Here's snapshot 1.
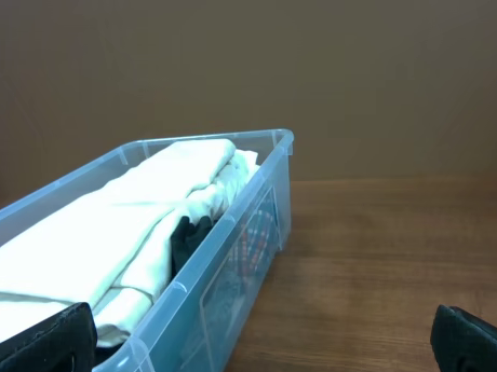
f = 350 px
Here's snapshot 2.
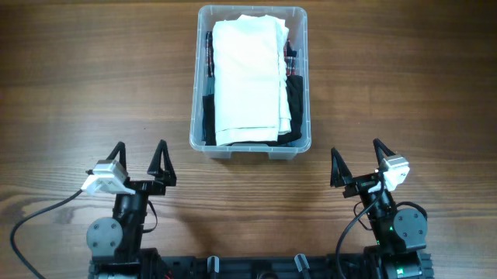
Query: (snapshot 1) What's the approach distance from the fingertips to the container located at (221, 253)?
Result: The container located at (221, 253) is 14.1 cm ahead.
